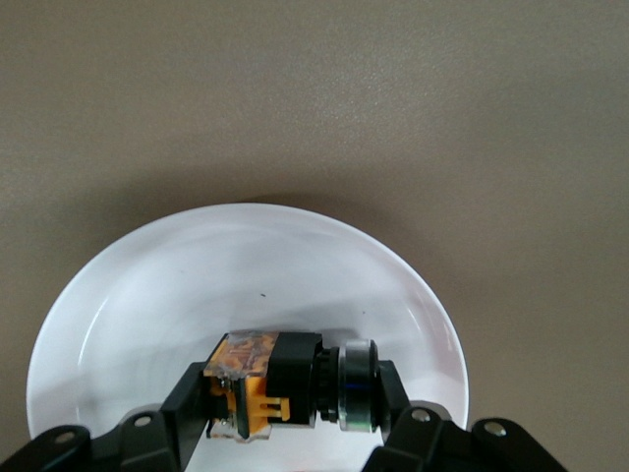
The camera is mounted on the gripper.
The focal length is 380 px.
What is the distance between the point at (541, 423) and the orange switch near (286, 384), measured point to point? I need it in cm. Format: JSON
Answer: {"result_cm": 14.3}
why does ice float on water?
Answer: Ice is less dense than liquid water, so it floats.
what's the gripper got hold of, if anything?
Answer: an orange and black switch-like part
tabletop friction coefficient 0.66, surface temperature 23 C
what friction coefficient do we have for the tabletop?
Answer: The tabletop friction coefficient is 0.66.
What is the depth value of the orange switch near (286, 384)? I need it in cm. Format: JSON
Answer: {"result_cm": 13.7}
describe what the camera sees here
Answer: A black gripper has a small orange, black and silver switch-like part between its fingers, over a white plate on a plain brownish surface.
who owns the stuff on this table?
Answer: Can't tell who owns it from a photo.
